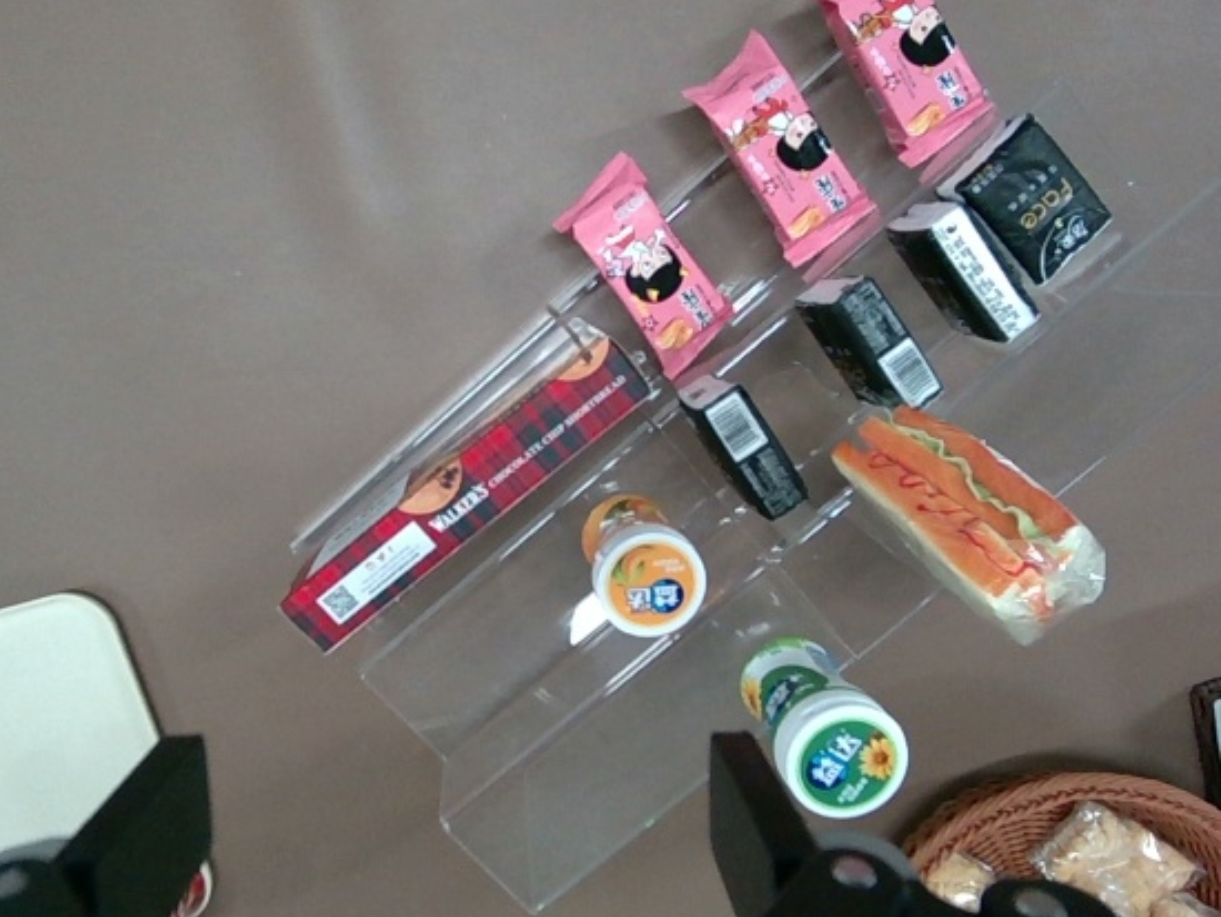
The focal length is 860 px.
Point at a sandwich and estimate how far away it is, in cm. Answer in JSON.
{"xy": [986, 529], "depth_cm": 35.5}
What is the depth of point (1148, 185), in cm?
55.4
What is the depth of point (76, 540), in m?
0.588
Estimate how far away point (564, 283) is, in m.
0.561
